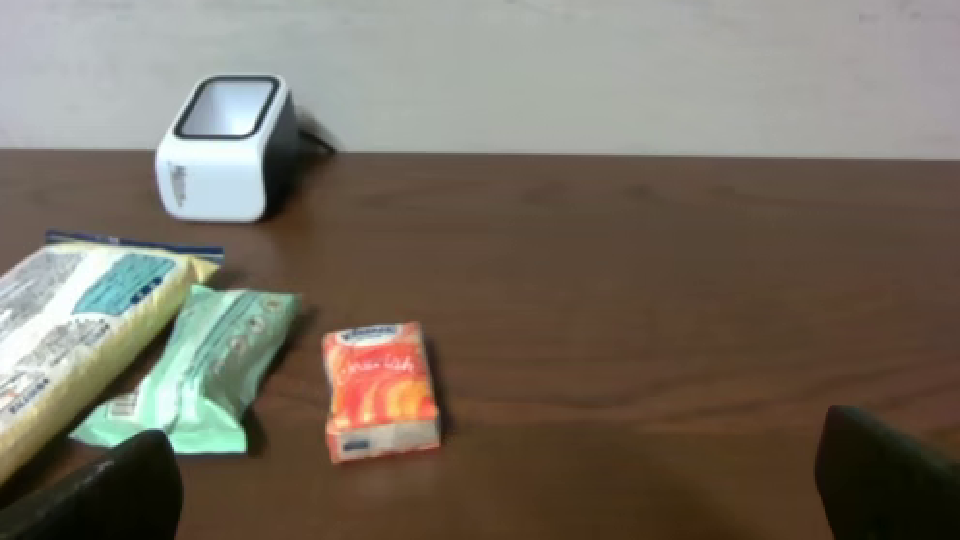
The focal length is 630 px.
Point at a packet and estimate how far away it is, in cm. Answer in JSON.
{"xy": [382, 407], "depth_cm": 29.0}
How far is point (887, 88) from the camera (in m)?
0.556
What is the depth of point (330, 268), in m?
0.446
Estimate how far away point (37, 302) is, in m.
0.360
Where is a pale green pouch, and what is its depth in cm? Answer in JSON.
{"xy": [198, 391], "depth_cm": 29.2}
